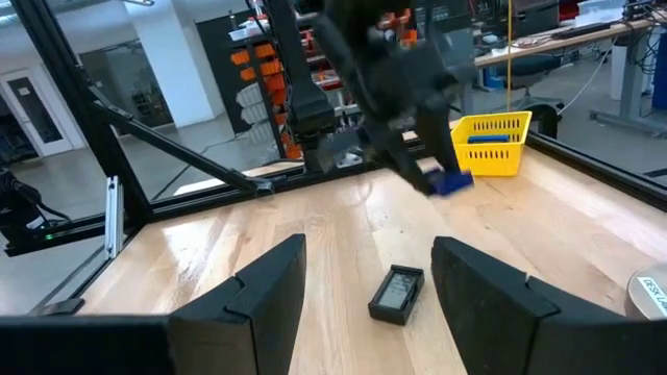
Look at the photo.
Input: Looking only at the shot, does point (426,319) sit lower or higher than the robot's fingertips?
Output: lower
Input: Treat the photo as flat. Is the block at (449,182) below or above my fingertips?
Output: above
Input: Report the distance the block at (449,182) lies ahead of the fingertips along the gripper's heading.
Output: ~21.9 centimeters
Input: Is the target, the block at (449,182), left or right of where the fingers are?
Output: right
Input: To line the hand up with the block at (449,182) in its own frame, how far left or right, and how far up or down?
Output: right: 10.3 centimeters, down: 5.5 centimeters
